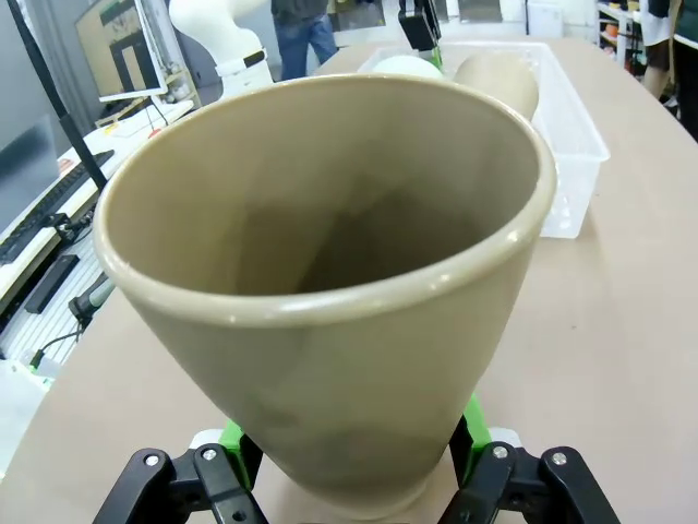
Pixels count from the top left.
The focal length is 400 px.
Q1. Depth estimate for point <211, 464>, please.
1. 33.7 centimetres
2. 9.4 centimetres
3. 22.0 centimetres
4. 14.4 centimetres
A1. 2

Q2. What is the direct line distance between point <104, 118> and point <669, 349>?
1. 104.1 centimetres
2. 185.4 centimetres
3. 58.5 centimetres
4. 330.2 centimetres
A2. 4

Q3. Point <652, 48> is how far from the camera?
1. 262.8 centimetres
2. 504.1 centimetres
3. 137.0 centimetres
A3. 3

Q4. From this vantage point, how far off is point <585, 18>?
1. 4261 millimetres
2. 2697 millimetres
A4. 2

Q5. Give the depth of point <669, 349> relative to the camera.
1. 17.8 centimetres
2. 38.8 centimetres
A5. 1

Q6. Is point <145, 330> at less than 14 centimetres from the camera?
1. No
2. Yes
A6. 1

